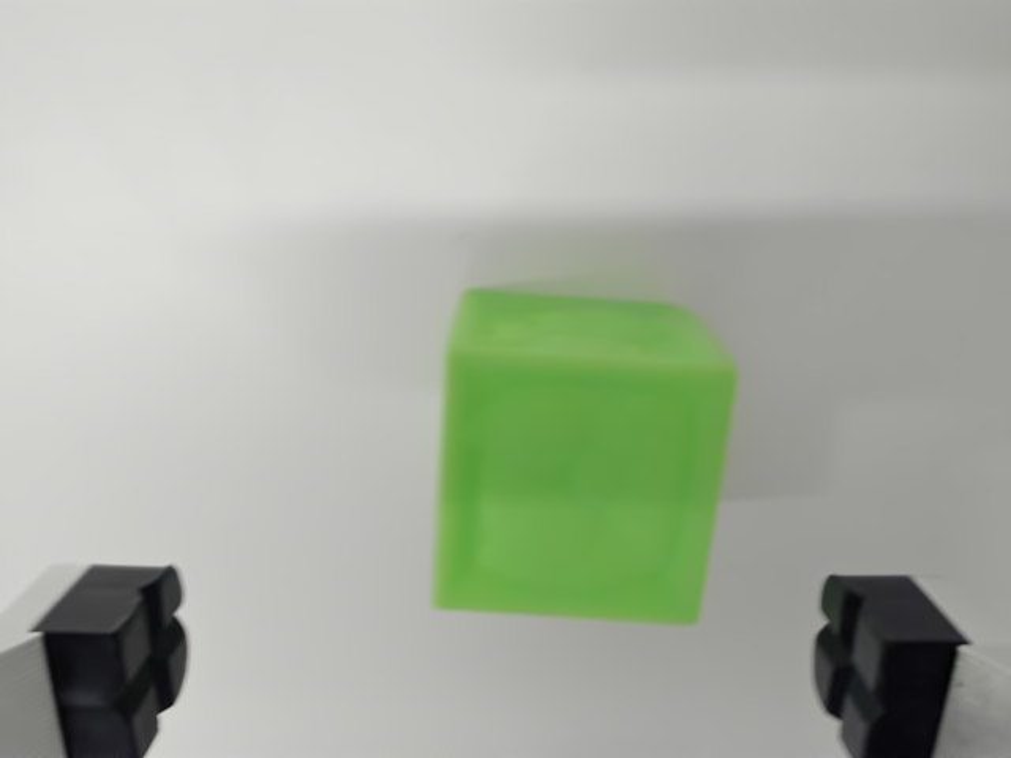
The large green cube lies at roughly 15.2cm from the camera.
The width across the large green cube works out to 5.4cm.
